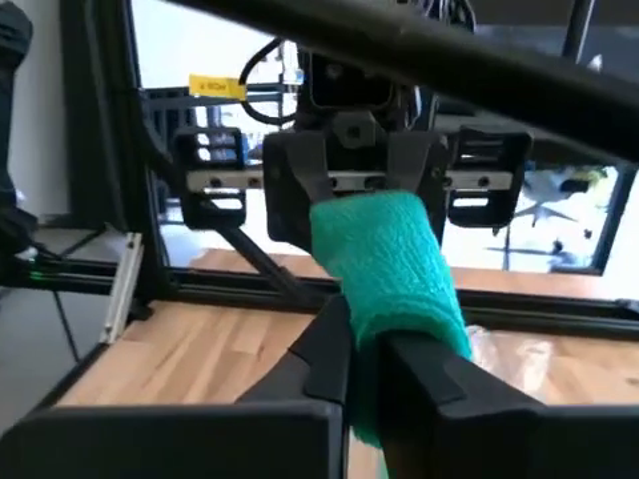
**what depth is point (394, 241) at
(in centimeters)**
10.4

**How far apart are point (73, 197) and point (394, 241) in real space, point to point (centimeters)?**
318.3

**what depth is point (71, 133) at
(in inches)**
103.9

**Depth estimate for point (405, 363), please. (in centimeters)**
7.1

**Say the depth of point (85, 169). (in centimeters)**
268.9

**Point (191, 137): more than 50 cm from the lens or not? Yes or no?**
No

